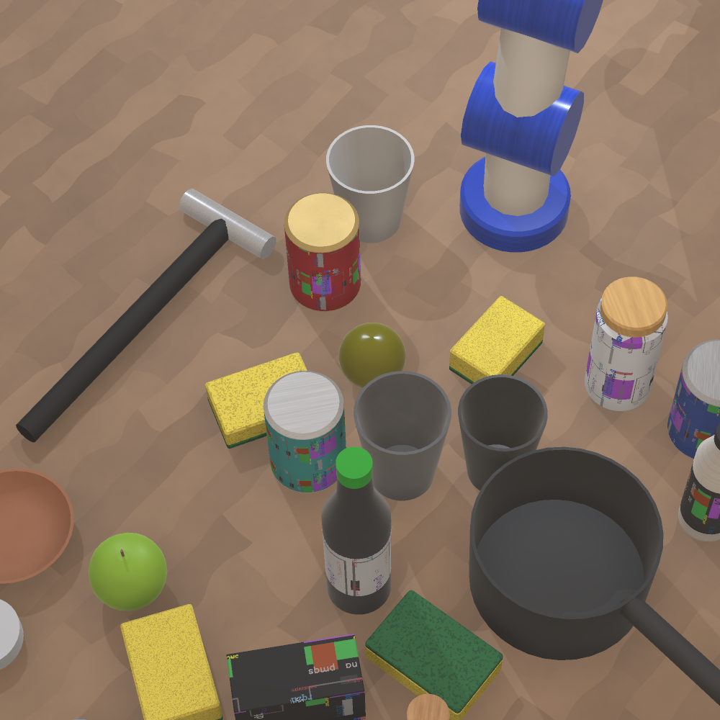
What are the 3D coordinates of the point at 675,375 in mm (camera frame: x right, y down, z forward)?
(315, 15, 1693)

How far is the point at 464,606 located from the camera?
5.120 ft

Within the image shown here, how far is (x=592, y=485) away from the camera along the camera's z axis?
1578 mm

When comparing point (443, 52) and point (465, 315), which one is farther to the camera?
point (443, 52)

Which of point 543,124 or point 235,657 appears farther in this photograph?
point 543,124

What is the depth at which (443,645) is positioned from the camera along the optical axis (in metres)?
1.506

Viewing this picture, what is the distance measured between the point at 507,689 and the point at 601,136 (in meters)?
0.655

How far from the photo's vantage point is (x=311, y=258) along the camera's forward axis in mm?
1661

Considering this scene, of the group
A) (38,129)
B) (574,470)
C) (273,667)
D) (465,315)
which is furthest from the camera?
(38,129)

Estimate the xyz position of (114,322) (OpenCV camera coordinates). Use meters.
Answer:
(-0.248, -0.037, 1.715)

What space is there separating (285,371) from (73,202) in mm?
335

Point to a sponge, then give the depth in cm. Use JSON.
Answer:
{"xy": [497, 342], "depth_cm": 167.5}

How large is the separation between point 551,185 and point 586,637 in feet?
1.699

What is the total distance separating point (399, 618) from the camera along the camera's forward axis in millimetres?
1521

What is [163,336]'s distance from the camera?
1.728 meters

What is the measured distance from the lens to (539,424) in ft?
5.140

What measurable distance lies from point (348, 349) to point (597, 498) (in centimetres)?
27.8

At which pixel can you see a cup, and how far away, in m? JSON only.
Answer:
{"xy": [402, 427], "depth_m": 1.629}

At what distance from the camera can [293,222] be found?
166.6 cm
